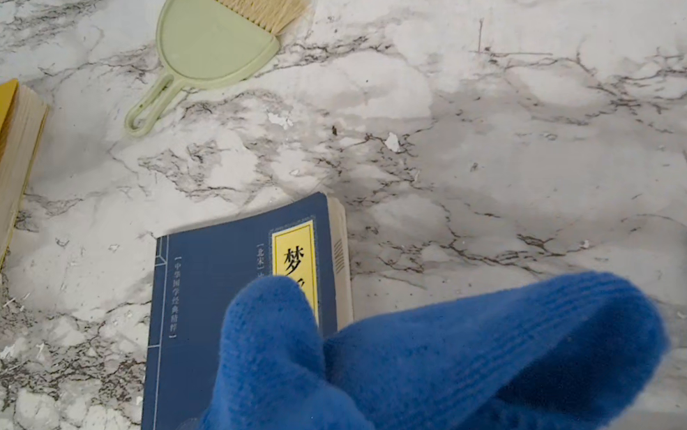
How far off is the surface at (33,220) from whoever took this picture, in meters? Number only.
0.356
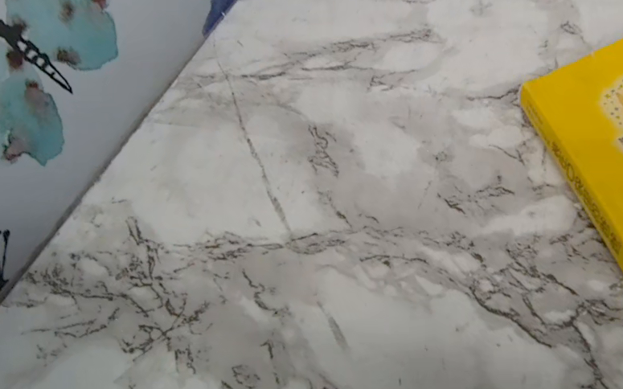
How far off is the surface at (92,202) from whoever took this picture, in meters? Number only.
0.318
